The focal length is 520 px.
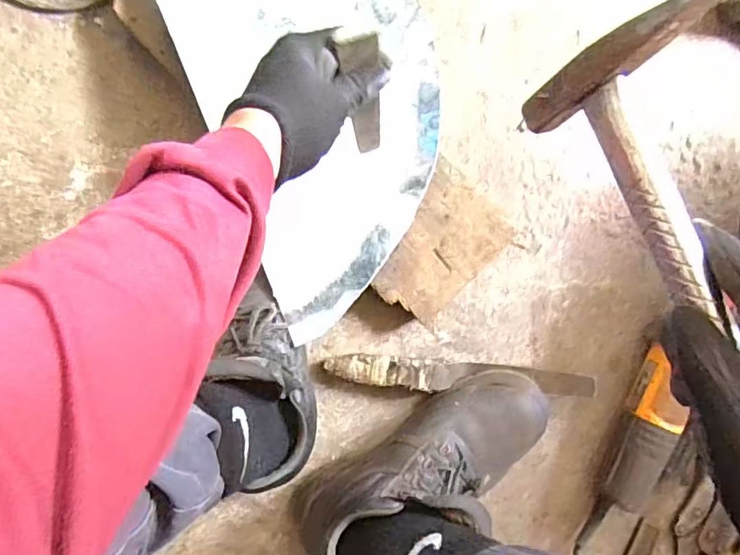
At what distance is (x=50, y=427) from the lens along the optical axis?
7.25 inches

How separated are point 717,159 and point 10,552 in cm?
75.2

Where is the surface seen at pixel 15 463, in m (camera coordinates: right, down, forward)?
(-0.120, 0.063, 0.172)

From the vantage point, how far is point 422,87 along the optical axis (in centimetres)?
55.0

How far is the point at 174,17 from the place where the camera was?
0.520 m

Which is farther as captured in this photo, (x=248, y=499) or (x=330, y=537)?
(x=248, y=499)

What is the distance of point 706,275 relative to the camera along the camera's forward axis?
263mm

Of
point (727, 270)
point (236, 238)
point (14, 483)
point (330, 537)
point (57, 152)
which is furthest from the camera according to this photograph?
point (57, 152)

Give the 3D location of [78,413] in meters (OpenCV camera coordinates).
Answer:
(-0.106, 0.049, 0.186)

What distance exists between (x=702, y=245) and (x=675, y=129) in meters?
0.453

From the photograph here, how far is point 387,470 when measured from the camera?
531 millimetres

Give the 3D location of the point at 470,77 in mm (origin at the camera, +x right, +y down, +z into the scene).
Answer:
(116, -231, 611)

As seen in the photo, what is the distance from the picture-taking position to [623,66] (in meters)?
0.259

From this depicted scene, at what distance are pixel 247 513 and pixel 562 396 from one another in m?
0.392

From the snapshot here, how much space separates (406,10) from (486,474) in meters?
0.508

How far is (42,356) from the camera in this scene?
0.189 meters

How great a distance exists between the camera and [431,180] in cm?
57.3

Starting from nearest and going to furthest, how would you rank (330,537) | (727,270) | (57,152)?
(727,270) → (330,537) → (57,152)

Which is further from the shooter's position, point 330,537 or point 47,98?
point 47,98

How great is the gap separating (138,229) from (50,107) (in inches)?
17.54

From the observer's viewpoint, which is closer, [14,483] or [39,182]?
[14,483]

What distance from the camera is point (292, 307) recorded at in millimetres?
514

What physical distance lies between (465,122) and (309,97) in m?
0.310
